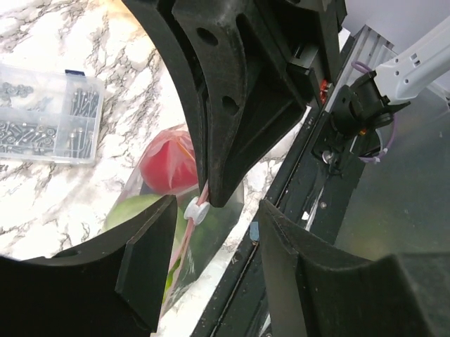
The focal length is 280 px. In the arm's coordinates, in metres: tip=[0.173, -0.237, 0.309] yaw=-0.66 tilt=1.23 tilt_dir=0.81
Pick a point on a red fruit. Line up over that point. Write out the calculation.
Red fruit: pixel (167, 168)
Spot straight below the gripper: (210, 211)
Offset right in the picture ≈ -0.022 m
Offset up in the picture ≈ 0.059 m
Picture right, in the arm's axes = (cos(yaw), sin(yaw)) = (cos(-0.66), sin(-0.66)) = (0.790, -0.613)
Picture up, in the arm's axes = (-sin(yaw), cos(yaw)) = (0.613, 0.790)
Move = offset right · picture right + offset up · picture up = -0.022 · (0.790, -0.613) + 0.059 · (0.613, 0.790) = (0.019, 0.060) m
New position = tip + move = (0.173, -0.237) + (0.019, 0.060) = (0.192, -0.177) m
Distance to move = √(0.019² + 0.060²) = 0.063 m
Lined up before the move (within 0.02 m)? 0.063 ≥ 0.02, so no
